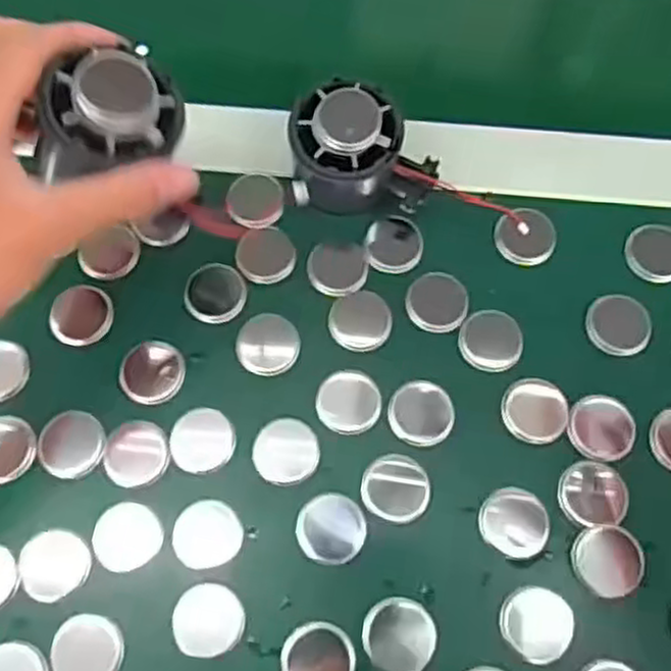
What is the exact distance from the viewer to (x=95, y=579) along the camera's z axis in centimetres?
34.8

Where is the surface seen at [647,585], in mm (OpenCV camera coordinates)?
(138, 110, 356)

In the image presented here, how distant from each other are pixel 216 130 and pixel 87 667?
272 millimetres

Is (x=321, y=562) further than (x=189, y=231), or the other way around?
(x=189, y=231)

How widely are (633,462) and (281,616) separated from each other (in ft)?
0.583

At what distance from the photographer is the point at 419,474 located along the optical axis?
368 millimetres

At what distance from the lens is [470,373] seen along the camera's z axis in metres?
0.383

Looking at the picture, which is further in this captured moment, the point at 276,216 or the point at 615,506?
the point at 276,216

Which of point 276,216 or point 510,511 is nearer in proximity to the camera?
point 510,511

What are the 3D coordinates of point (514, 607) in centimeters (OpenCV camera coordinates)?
(7.8, 11.9, 35.1)

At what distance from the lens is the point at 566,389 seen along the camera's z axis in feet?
1.249

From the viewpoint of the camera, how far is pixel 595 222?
16.07 inches

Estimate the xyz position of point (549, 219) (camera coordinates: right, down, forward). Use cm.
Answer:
(11.2, -6.1, 40.7)

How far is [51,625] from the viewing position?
34.2 centimetres

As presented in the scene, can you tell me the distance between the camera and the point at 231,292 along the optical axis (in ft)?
1.288

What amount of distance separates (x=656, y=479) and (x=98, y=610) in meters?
0.261

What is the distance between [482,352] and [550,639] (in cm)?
13.1

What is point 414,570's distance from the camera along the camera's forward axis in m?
0.356

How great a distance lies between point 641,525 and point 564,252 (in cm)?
13.7

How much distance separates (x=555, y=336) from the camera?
1.283 feet

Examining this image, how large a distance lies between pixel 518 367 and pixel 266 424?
0.414ft
